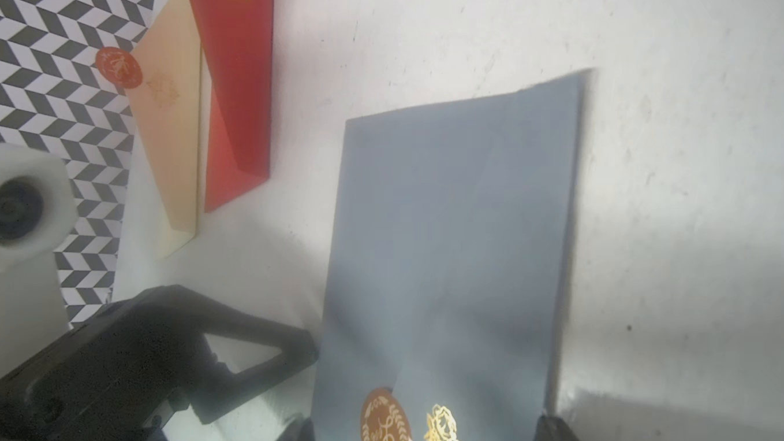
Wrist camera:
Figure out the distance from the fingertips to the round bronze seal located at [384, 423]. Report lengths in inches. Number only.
1.8
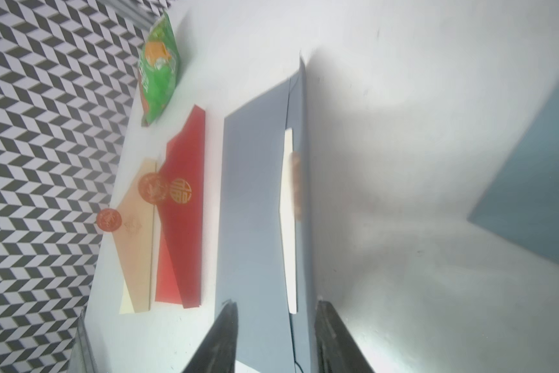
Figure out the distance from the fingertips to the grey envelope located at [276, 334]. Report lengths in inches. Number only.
2.9
